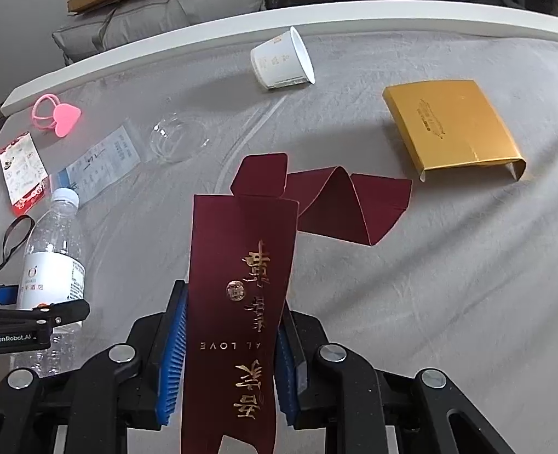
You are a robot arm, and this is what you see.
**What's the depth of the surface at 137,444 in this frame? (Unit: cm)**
21.0 cm.

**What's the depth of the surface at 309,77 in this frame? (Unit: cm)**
35.3 cm.

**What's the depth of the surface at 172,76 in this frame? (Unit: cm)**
42.2 cm.

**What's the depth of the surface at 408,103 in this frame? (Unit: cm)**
27.1 cm.

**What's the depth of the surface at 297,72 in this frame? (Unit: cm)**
33.8 cm.

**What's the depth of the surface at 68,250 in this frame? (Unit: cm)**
26.7 cm.

